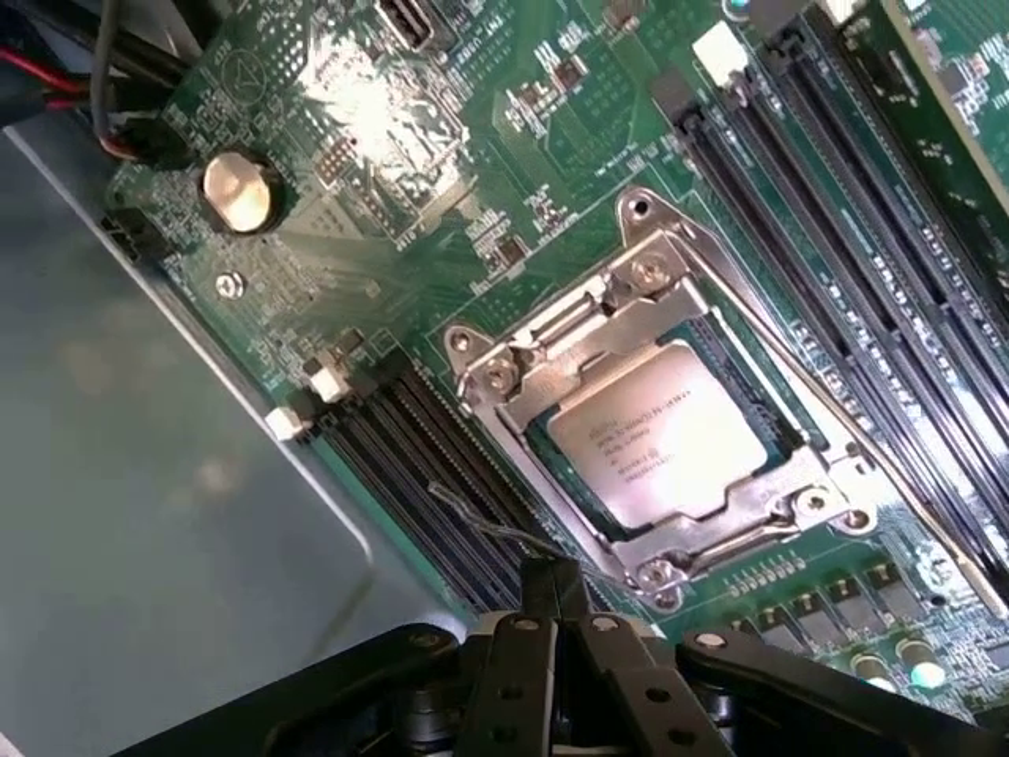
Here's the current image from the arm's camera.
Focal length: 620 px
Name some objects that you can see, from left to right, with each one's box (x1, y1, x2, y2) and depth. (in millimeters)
- black cable: [0, 0, 188, 88], 166 mm
- black cable: [90, 0, 121, 147], 132 mm
- green motherboard: [109, 0, 1009, 718], 159 mm
- metal screw: [214, 271, 246, 300], 179 mm
- black RAM slot: [318, 353, 552, 612], 179 mm
- metal CPU socket bracket: [443, 186, 877, 612], 147 mm
- metal screw: [486, 358, 517, 393], 162 mm
- metal screw: [631, 255, 670, 287], 142 mm
- metal screw: [637, 560, 675, 590], 172 mm
- metal screw: [653, 590, 683, 612], 181 mm
- black RAM slot: [678, 114, 1009, 598], 141 mm
- black RAM slot: [730, 87, 1009, 533], 126 mm
- black RAM slot: [779, 58, 1009, 446], 131 mm
- metal screw: [845, 509, 870, 530], 157 mm

